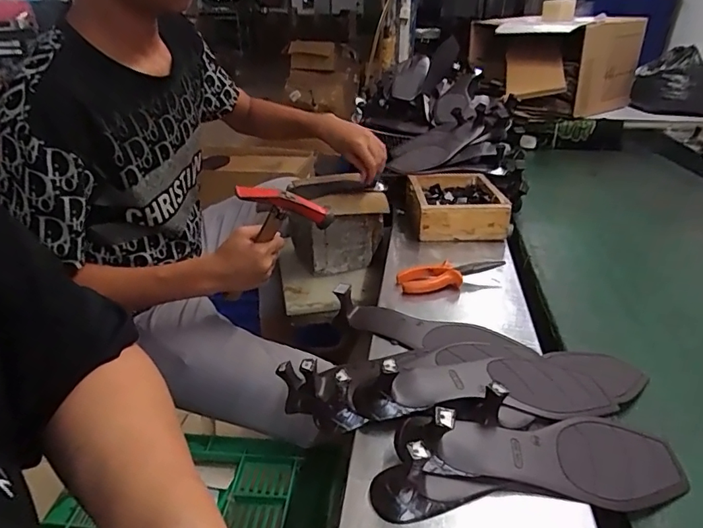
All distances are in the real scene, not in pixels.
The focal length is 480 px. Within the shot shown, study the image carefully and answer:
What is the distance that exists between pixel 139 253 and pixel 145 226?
0.051 m

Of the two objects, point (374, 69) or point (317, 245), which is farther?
point (374, 69)

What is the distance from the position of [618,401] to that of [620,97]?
1.564 meters

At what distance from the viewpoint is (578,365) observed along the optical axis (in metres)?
0.538

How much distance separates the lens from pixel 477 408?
45.5 cm

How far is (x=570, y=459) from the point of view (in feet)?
1.362

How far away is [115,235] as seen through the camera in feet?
2.265

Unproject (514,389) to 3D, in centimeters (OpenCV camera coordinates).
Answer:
(16.0, 12.4, 47.6)

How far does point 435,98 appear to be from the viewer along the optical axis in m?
1.271

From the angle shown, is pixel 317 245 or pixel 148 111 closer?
pixel 148 111

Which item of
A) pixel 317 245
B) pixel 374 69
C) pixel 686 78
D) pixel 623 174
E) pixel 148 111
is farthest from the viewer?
pixel 374 69

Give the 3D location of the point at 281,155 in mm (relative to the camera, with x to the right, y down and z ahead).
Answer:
(-268, -414, 1844)

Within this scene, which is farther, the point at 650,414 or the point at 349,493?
the point at 650,414

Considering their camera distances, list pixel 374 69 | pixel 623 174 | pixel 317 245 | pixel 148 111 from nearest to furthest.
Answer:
pixel 148 111, pixel 317 245, pixel 623 174, pixel 374 69

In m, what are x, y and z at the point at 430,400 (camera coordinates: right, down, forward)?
(0.075, 0.129, 0.458)

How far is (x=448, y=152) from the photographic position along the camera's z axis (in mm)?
978

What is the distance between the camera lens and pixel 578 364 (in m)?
0.540

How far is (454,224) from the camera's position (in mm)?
801

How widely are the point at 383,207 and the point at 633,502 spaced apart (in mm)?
616

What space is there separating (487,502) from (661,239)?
704 mm

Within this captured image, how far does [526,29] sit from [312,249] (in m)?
1.297

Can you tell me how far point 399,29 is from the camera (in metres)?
1.685

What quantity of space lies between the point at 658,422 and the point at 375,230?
570 millimetres
